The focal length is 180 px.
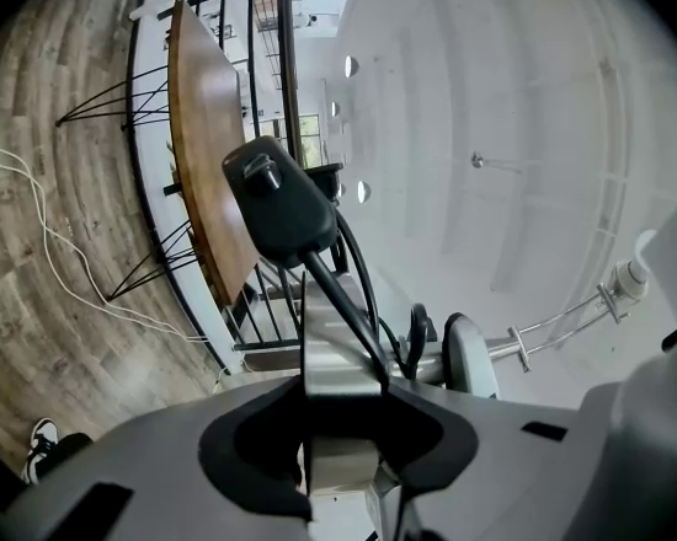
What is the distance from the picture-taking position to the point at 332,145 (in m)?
6.237

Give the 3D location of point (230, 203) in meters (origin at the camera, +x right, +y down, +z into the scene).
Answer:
(-0.383, -0.247, 0.599)

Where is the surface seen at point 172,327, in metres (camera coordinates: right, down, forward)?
(-1.034, 0.337, 0.891)

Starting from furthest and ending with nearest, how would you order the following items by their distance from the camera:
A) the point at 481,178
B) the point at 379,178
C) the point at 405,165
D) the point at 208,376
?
the point at 379,178
the point at 405,165
the point at 481,178
the point at 208,376

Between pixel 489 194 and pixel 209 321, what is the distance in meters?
3.665

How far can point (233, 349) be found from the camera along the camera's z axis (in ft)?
4.649

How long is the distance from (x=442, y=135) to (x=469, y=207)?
1450mm

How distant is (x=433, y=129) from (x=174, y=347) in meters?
4.742

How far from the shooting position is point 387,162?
4.629 meters

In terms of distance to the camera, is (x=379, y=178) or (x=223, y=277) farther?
(x=379, y=178)

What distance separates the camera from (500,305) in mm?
2058

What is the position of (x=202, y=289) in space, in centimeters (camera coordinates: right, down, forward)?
(-99.4, 12.4, 117.3)

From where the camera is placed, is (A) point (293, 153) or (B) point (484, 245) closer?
(A) point (293, 153)

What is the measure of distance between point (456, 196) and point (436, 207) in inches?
20.93

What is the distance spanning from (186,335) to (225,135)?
3.934 ft

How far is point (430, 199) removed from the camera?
3519 millimetres

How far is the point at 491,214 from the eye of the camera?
88.27 inches

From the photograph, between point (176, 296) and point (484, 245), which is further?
point (484, 245)

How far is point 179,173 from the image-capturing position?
346 millimetres

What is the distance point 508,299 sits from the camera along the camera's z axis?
2032 mm

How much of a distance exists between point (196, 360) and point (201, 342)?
0.468 ft

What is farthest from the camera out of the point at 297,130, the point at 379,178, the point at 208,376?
the point at 379,178

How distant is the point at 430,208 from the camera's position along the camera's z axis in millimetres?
3556
